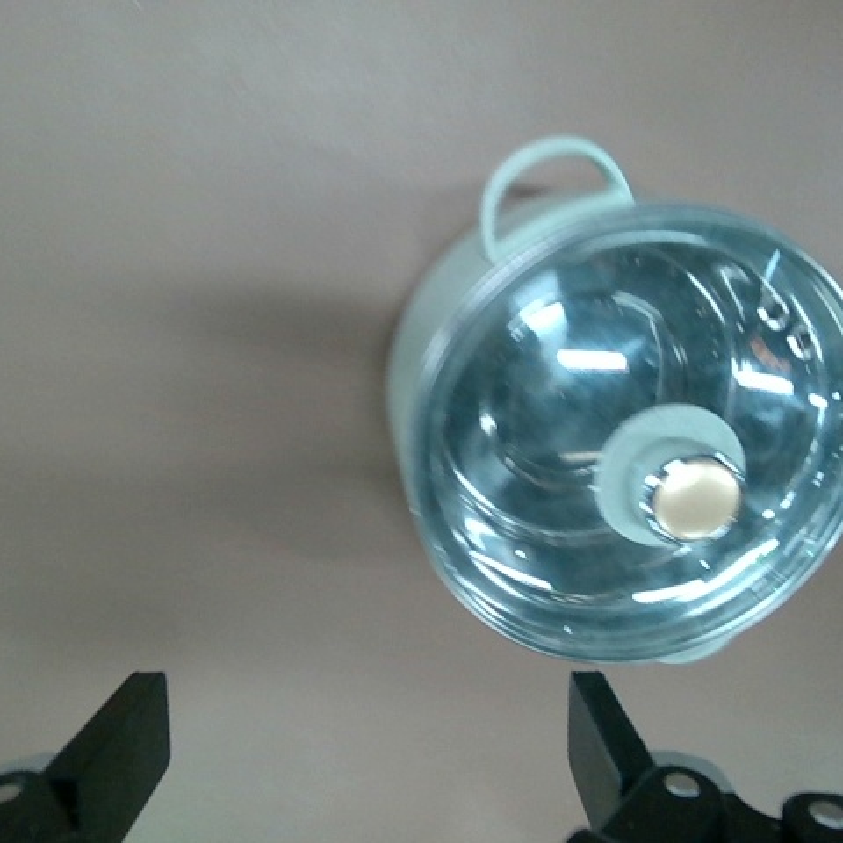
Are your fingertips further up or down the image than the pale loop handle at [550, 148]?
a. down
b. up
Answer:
a
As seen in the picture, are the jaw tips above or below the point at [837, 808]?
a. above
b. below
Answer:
a
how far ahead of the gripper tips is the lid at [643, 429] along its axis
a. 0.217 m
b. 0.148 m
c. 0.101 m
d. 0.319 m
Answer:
b
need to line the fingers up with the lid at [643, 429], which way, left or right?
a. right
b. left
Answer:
a
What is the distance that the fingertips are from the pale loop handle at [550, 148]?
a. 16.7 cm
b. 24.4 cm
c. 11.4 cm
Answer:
b
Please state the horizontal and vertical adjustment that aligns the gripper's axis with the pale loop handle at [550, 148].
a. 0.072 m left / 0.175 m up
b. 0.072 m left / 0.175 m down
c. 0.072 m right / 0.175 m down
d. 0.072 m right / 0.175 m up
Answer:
d
